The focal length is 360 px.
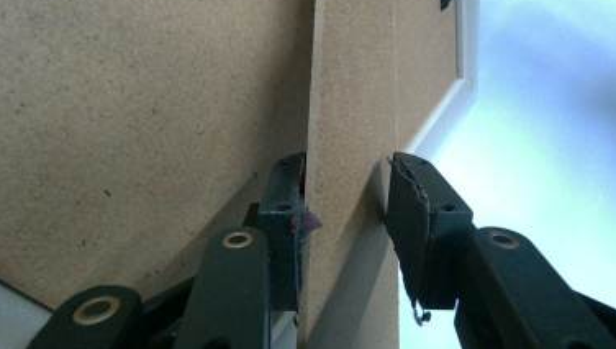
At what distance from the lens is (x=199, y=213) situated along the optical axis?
0.13 metres

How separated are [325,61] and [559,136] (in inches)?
9.08

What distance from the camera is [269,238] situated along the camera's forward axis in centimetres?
7.8

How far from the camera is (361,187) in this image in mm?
97

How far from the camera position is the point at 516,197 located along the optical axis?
0.22 m

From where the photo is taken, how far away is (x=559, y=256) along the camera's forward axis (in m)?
0.20

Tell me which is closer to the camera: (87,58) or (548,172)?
(87,58)

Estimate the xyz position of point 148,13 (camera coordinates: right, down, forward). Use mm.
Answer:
(-52, -52, 116)

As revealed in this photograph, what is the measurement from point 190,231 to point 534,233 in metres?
0.20

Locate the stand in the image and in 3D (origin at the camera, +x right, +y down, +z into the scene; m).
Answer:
(349, 140), at (0.011, -0.009, 0.096)

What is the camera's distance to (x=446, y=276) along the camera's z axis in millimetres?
77

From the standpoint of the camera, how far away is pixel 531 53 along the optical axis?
279mm

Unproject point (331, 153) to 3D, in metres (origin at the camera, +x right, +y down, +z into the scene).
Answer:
(0.006, -0.005, 0.091)

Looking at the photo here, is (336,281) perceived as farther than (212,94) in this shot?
No

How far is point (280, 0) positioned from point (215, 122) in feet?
0.17

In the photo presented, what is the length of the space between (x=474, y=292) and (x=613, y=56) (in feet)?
1.15

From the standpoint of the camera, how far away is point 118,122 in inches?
4.45

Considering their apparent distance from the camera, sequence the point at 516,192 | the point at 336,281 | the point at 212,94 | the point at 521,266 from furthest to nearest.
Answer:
the point at 516,192, the point at 212,94, the point at 336,281, the point at 521,266
